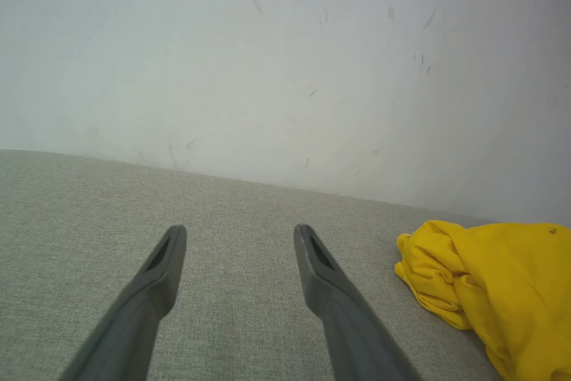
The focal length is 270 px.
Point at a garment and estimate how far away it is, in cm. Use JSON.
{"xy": [509, 278], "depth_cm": 18.3}
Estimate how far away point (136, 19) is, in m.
0.41
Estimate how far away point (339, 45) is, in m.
0.42
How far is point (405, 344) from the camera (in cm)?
19.4
